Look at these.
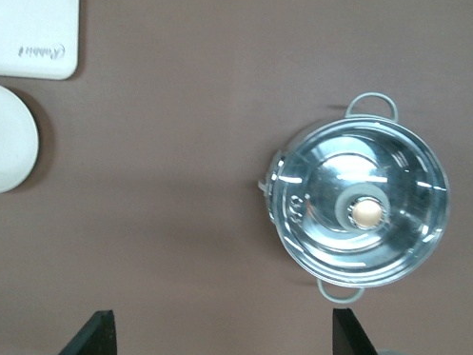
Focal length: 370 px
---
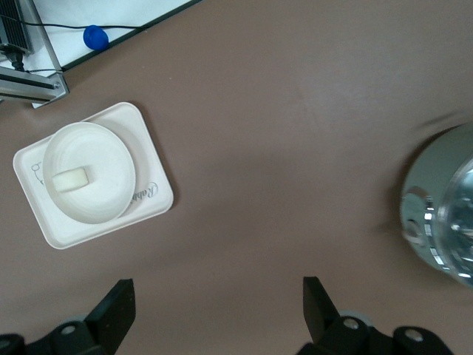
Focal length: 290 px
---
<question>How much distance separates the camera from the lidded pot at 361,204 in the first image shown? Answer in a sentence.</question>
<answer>The camera is 0.453 m from the lidded pot at 361,204 in the first image shown.</answer>
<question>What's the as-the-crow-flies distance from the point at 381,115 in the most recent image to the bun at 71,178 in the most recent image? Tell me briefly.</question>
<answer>About 0.585 m.</answer>
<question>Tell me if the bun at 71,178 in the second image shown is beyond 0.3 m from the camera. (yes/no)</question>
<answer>Yes</answer>
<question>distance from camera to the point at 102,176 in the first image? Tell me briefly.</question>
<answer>0.686 m, roughly.</answer>
